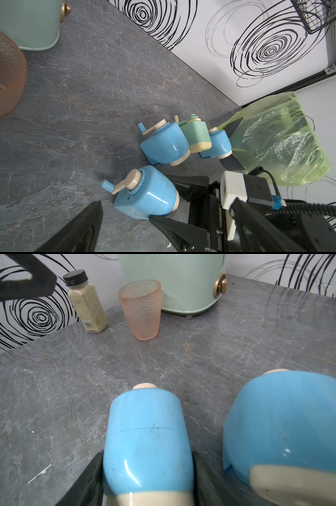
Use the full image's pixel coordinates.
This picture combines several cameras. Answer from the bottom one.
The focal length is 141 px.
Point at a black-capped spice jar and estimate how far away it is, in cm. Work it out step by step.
Position in the image: (87, 301)
Opposite edges: (73, 307), (97, 296)
Apparent span = √((97 - 73)² + (307 - 296)²) = 26 px
Real span ≈ 5.4 cm
Distance = focal length · real span / apparent span = 141 · 5.4 / 26 = 29.3 cm
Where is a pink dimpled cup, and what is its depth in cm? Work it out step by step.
Position in the image: (142, 308)
Opposite edges: (124, 315), (161, 306)
Apparent span = √((161 - 124)² + (315 - 306)²) = 38 px
Real span ≈ 6.5 cm
Distance = focal length · real span / apparent span = 141 · 6.5 / 38 = 24.1 cm
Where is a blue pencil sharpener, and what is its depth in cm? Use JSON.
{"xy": [146, 435], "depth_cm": 7.9}
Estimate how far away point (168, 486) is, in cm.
6.8
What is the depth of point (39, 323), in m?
0.406
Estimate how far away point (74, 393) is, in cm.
22.4
